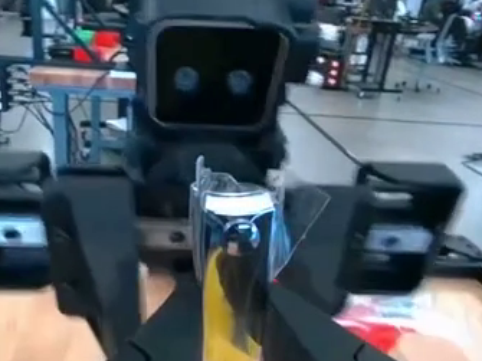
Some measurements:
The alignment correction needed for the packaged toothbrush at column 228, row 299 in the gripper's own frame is 0.3 centimetres to the left and 0.6 centimetres up.
